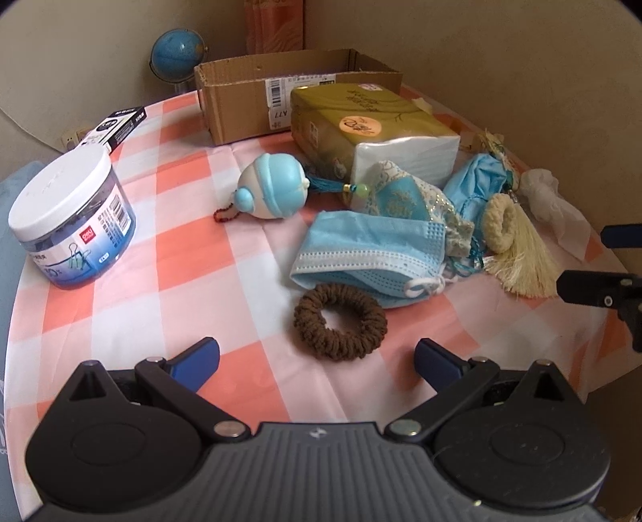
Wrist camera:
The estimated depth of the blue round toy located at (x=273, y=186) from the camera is 18.5 cm.
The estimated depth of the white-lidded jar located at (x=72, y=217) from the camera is 14.2 cm.
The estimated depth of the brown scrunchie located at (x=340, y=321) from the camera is 16.0 cm.
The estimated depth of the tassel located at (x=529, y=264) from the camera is 18.3 cm.
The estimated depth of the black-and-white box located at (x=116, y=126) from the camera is 31.3 cm.
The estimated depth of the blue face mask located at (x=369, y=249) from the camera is 16.1 cm.
